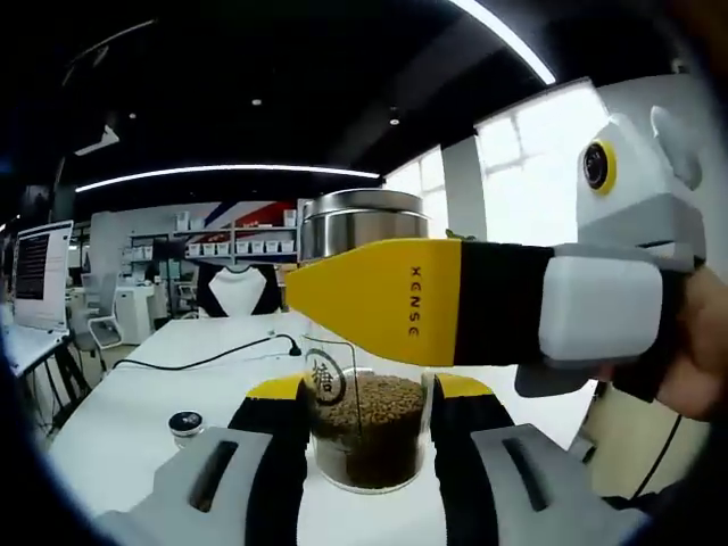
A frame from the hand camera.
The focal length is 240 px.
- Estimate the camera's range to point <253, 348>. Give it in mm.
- about 608mm
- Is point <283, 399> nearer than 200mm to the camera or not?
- yes
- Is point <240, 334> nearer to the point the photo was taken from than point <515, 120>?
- yes
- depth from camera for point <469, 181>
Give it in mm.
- about 2623mm
